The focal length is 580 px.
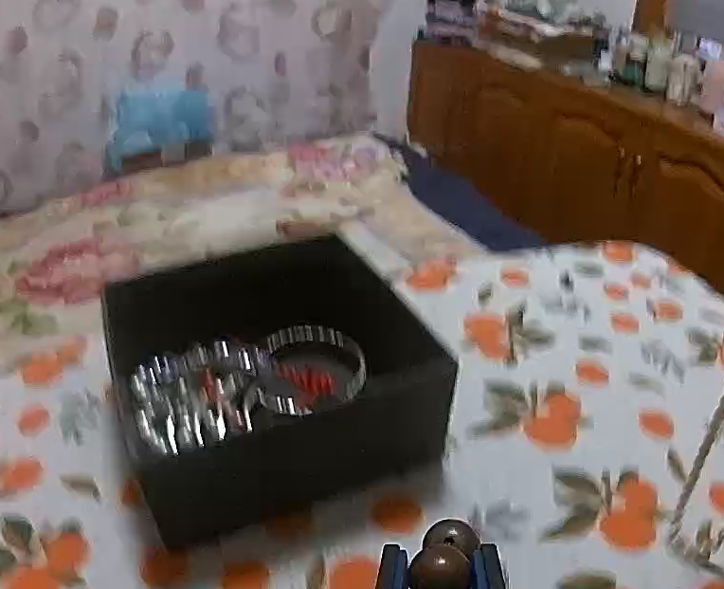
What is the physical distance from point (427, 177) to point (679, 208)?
24.54 inches

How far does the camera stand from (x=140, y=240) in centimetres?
109.5

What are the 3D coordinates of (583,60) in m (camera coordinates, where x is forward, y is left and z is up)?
(1.697, -0.675, 0.792)

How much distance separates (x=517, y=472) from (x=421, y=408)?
0.204 feet

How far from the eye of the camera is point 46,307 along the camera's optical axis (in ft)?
2.930

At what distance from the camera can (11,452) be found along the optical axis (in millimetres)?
248

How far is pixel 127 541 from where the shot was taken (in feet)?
0.692

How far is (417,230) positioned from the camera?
3.736 ft

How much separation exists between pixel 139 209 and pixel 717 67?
1513 millimetres

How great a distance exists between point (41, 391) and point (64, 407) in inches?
0.94

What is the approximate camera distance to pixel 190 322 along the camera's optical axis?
0.298 meters

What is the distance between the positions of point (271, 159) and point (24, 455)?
125.0 cm

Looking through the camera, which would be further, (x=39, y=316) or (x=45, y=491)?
(x=39, y=316)

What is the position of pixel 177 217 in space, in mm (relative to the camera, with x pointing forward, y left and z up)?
(1188, 388, 172)

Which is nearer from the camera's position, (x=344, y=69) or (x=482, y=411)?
(x=482, y=411)

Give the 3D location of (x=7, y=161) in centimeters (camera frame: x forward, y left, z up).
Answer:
(171.6, 122.2, 51.6)

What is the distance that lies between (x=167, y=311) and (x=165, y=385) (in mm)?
40

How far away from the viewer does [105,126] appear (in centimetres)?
185.7

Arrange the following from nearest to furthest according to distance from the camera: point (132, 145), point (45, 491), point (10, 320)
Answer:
point (45, 491)
point (10, 320)
point (132, 145)

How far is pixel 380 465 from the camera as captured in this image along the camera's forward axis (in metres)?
0.233

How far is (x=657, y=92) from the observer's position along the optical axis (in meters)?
1.589

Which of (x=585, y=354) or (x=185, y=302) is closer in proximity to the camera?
(x=185, y=302)

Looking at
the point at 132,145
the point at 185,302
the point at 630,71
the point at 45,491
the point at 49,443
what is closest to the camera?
the point at 45,491
